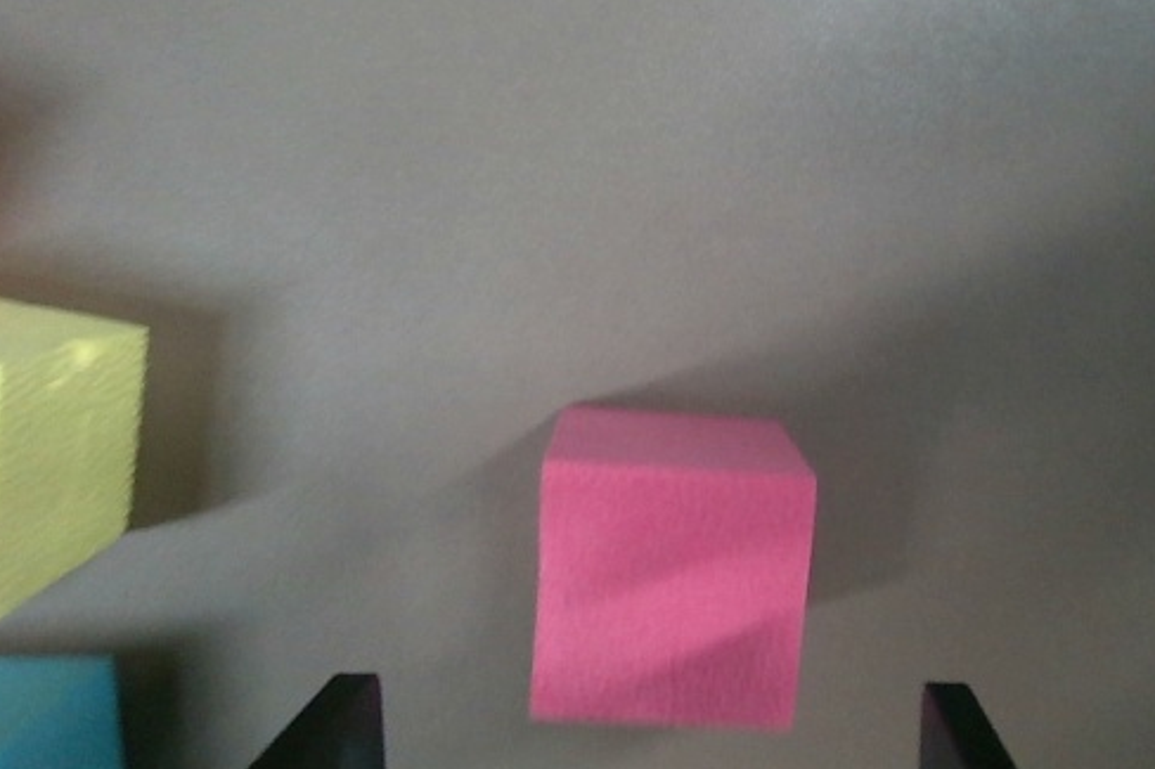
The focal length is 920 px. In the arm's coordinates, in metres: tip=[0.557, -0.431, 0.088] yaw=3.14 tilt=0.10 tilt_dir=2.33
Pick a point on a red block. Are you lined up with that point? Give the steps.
Red block: pixel (673, 566)
Spot straight below the gripper: (651, 636)
Error right in the picture ≈ 0.005 m
Error up in the picture ≈ 0.016 m
Picture right, in the arm's axes = (cos(yaw), sin(yaw)) = (cos(3.14), sin(3.14)) = (-1.000, 0.002)
Picture up, in the arm's axes = (-sin(yaw), cos(yaw)) = (-0.002, -1.000)
Move = error right × picture right + error up × picture up = 0.005 × (-1.000, 0.002) + 0.016 × (-0.002, -1.000) = (-0.005, -0.016) m
Target = tip + move = (0.557, -0.431) + (-0.005, -0.016) = (0.552, -0.447) m
Length of the move = √((-0.005)² + (-0.016)²) = 0.017 m
Lined up (within 0.02 m)? 0.017 < 0.02, so yes
